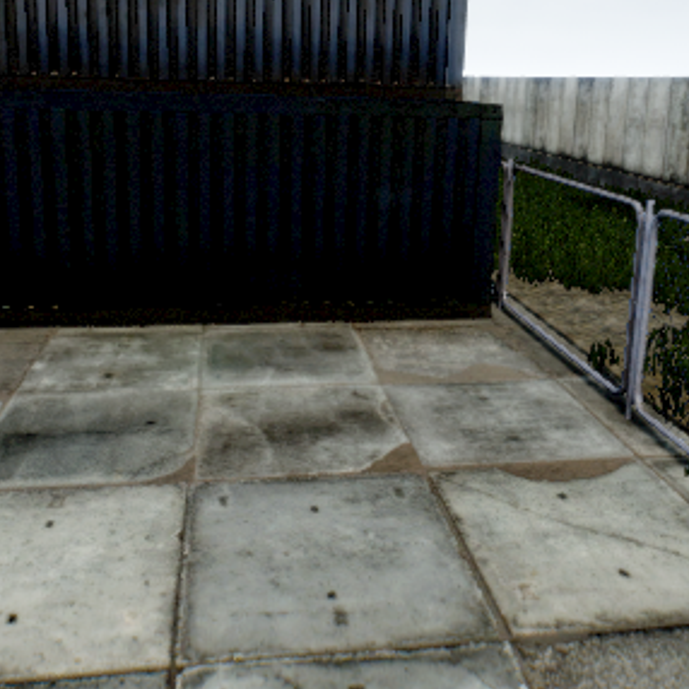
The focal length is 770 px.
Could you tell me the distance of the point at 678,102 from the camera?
68.4 ft

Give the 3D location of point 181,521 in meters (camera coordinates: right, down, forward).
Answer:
(-1.21, 1.27, 6.02)

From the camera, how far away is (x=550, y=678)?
183 inches

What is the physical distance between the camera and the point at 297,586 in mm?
5347

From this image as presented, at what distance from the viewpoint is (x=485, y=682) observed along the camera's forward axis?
4.61m

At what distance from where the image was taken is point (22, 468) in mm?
6695

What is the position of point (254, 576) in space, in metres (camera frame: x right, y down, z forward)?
(-0.60, 1.50, 5.43)

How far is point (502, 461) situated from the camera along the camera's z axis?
7047 mm

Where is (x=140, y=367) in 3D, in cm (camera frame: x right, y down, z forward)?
(-232, 20, 892)

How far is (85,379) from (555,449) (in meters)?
4.95

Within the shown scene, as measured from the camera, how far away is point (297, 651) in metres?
4.79

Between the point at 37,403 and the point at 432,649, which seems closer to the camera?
the point at 432,649

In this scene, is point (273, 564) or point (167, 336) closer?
point (273, 564)

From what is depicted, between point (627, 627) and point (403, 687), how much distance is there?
1.52 m

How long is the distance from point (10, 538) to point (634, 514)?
468 centimetres

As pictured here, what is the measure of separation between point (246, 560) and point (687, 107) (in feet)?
64.5

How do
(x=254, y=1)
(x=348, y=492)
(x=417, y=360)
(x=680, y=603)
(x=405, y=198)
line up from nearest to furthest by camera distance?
(x=680, y=603), (x=348, y=492), (x=417, y=360), (x=405, y=198), (x=254, y=1)

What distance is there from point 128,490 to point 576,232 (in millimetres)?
12469

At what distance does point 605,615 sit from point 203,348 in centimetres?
580

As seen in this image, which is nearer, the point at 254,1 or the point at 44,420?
the point at 44,420

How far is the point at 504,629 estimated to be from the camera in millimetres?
5014

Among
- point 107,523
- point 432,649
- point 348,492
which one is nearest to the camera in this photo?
point 432,649

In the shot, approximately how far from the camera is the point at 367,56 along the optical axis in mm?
11958
